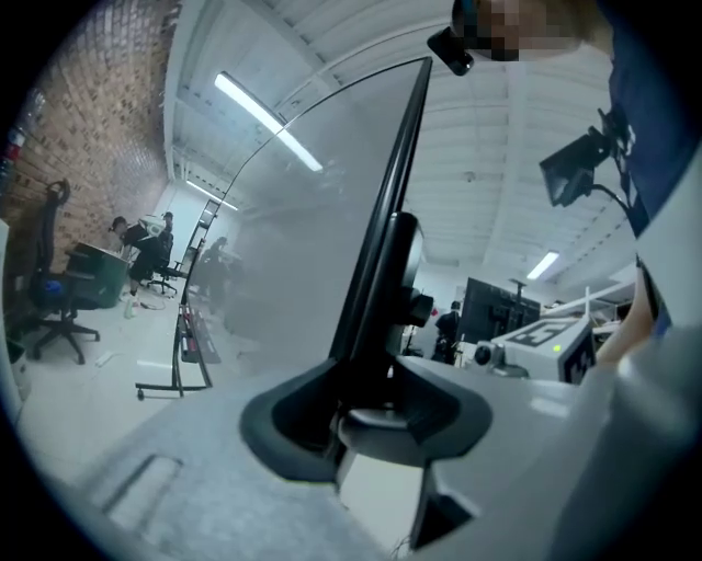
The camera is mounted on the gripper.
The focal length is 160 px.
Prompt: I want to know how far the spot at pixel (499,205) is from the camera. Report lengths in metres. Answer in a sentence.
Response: The spot at pixel (499,205) has a depth from the camera of 1.50 meters.

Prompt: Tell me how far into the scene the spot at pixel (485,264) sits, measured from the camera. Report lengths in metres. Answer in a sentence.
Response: The estimated depth of the spot at pixel (485,264) from the camera is 2.93 meters.

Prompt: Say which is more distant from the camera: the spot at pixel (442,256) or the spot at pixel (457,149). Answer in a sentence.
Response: Between the spot at pixel (442,256) and the spot at pixel (457,149), the object deeper in the scene is the spot at pixel (442,256).

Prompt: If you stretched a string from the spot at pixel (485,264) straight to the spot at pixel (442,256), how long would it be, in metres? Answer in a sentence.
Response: A string stretched from the spot at pixel (485,264) to the spot at pixel (442,256) would measure 0.94 meters.

